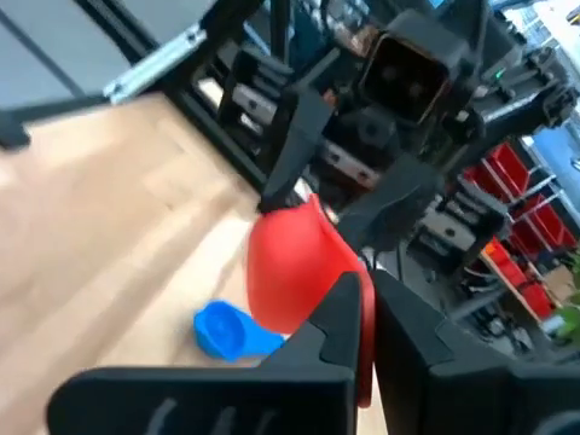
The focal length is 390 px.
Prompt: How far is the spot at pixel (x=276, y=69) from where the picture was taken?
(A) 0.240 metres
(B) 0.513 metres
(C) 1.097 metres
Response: A

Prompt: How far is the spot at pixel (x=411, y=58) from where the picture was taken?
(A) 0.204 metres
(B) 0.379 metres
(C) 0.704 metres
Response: A

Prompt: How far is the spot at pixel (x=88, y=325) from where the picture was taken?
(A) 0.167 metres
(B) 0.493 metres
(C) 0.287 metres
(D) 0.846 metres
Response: C

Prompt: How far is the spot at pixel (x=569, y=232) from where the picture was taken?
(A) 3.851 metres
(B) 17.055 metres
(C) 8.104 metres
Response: A

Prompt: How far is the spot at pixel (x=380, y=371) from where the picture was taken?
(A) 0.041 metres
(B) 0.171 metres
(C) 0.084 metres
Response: C

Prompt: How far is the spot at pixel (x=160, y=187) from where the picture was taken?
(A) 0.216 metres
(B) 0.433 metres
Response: B

